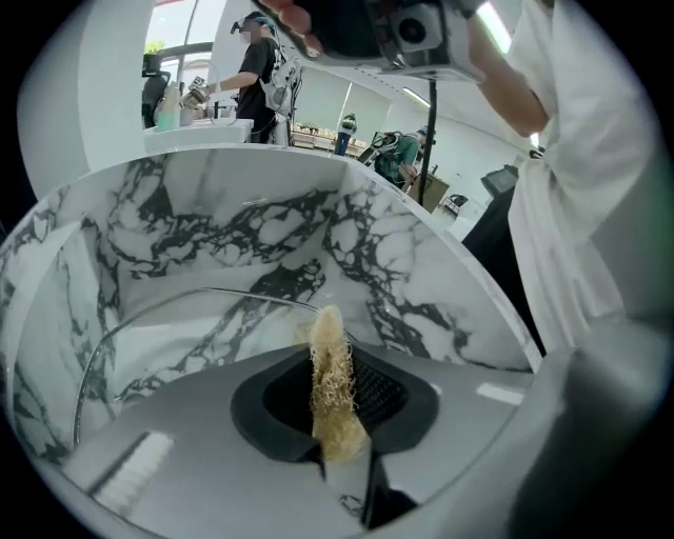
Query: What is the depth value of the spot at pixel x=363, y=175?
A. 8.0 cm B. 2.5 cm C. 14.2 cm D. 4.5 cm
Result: C
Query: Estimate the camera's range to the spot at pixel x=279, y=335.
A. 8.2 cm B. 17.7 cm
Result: B
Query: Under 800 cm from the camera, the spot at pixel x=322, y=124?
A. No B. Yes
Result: B
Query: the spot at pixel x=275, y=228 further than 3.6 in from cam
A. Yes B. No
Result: A
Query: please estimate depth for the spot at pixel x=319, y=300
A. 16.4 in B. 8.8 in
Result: B
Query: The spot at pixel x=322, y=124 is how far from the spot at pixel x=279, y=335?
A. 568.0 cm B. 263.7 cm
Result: A
